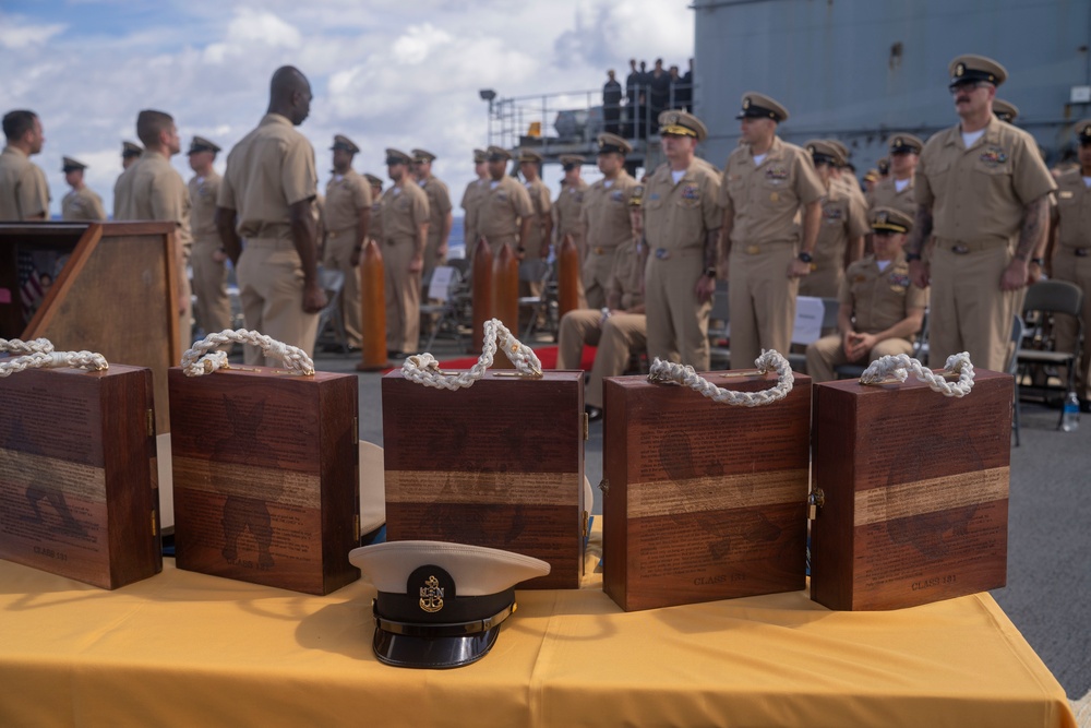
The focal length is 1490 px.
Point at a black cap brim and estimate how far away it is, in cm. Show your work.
Position in the image: (433, 648)
Endpoints: (375, 651), (495, 642)
Size in pixels = sqrt((495 - 375)^2 + (651 - 642)^2) = 120 px
Physical size ≈ 18.4 cm
Distance from the camera = focal length * physical size / size in pixels = 1490 * 18.4 / 120 = 228.5 cm
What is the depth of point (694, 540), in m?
2.405
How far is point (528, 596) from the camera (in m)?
2.455
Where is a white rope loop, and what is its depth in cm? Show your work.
Position in the image: (730, 395)
Endpoints: (648, 378), (794, 383)
Size in pixels = sqrt((794 - 648)^2 + (383 - 378)^2) = 146 px
Physical size ≈ 23.1 cm
Distance from the camera = focal length * physical size / size in pixels = 1490 * 23.1 / 146 = 235.7 cm
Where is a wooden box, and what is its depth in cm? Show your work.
Position in the image: (909, 491)
Endpoints: (872, 607), (979, 369)
Size in pixels = sqrt((979 - 872)^2 + (607 - 369)^2) = 261 px
Physical size ≈ 41.8 cm
Distance from the camera = focal length * physical size / size in pixels = 1490 * 41.8 / 261 = 238.6 cm
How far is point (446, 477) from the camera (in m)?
2.422
